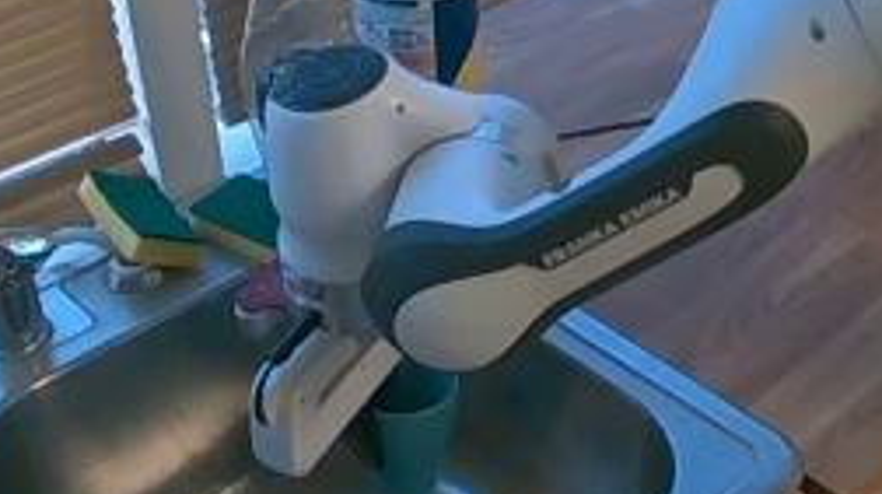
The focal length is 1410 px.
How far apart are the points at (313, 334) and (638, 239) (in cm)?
25.8
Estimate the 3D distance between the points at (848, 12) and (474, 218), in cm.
22.7
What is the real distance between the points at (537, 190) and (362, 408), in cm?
25.1
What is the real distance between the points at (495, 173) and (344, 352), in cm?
18.7
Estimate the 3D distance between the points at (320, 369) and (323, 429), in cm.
5.1
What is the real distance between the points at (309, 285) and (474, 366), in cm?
14.6
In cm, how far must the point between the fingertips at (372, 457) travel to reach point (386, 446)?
1.8
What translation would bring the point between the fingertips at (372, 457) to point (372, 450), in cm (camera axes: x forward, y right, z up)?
-3.0, 0.3, 1.3
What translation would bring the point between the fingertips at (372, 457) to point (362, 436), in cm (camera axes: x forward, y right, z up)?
-3.8, -0.3, 2.5
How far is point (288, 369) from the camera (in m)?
0.874
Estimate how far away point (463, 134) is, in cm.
82.8
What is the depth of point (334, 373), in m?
0.905
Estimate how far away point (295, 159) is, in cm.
81.7
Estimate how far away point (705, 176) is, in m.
0.721
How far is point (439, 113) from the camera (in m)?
0.827
